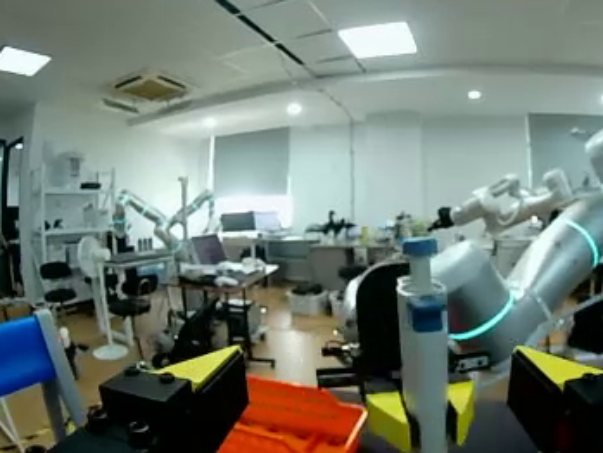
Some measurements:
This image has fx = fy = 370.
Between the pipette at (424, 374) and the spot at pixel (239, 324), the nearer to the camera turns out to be the pipette at (424, 374).
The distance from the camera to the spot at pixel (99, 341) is 3.0 m.
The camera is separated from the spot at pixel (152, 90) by 3.9 m.
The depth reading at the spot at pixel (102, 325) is 3.2 m.
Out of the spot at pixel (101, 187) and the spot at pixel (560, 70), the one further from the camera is the spot at pixel (101, 187).
